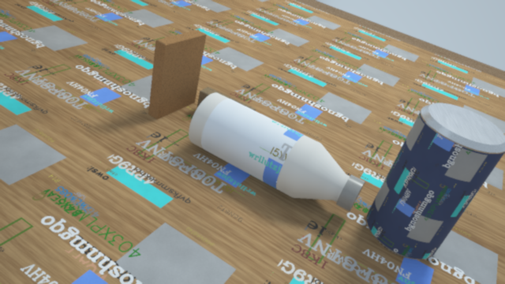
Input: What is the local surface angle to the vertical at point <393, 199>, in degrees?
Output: 0 deg
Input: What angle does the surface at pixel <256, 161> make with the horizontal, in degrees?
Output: 85 deg
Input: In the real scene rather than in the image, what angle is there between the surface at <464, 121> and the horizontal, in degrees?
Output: 0 deg
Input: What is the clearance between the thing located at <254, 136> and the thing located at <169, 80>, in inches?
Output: 2.1 in
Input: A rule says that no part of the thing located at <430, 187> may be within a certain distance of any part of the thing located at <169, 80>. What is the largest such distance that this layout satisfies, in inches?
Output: 9.2 in
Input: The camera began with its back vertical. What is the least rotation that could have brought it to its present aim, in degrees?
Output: 33 deg
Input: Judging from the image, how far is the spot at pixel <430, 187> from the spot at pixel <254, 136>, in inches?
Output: 5.9 in
